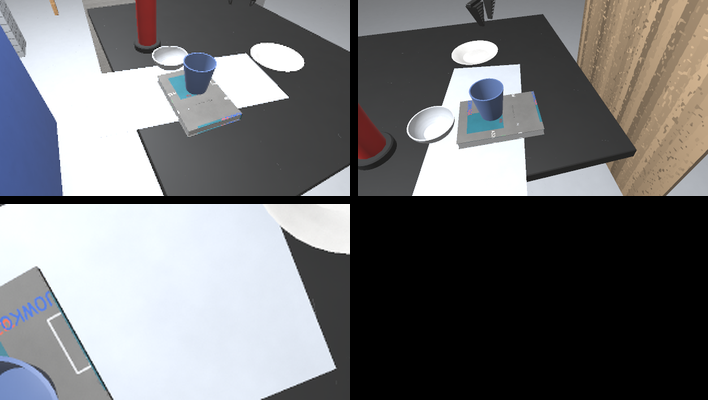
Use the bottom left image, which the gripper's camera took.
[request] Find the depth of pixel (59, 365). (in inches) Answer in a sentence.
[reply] The depth of pixel (59, 365) is 13.8in.
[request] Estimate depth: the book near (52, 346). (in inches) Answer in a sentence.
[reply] From the viewpoint of this photo, the book near (52, 346) is 13.8in away.
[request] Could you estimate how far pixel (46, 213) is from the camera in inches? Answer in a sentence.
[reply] Looking through the camera, pixel (46, 213) is about 14.8in away.
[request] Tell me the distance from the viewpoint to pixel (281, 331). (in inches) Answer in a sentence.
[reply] Pixel (281, 331) is at a depth of 15.6in.
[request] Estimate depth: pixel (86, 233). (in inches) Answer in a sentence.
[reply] The range from the camera to pixel (86, 233) is 14.9in.
